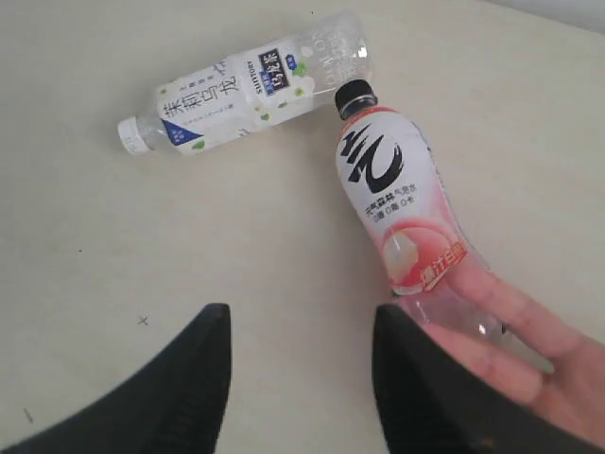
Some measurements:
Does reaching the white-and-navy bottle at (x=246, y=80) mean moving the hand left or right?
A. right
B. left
B.
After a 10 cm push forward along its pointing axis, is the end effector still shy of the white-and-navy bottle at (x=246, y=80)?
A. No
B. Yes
B.
